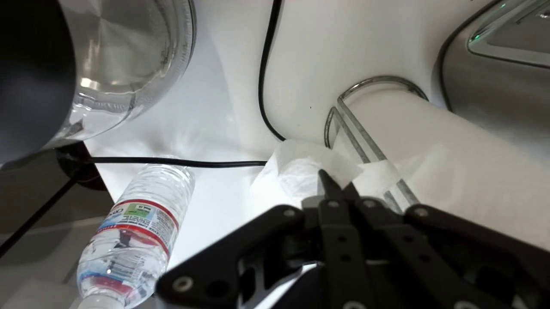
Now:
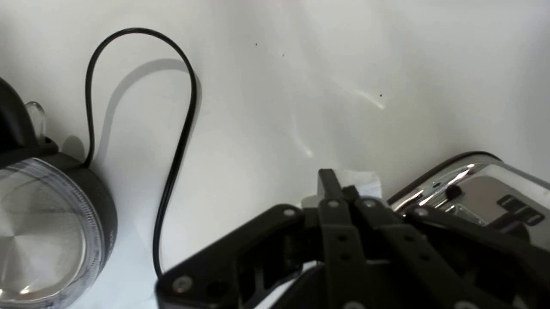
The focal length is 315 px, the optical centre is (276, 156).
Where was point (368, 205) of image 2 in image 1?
on the gripper
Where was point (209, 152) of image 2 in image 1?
out of view
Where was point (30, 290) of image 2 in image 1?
[119, 83]
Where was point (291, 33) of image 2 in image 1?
out of view
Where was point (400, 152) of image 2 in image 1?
out of view
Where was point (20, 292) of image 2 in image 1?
[111, 82]
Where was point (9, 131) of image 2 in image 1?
out of view
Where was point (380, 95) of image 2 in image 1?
out of view
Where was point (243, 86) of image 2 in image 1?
out of view
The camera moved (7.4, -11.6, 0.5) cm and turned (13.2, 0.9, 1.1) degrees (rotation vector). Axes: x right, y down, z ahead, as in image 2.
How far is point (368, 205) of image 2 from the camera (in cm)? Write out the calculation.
In image 1: it moves with the camera, so can't triangulate
Depth by eye ≈ 12.6 cm
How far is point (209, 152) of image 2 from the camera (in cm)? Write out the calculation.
In image 1: out of view, so can't triangulate
Depth by eye ≈ 31.6 cm
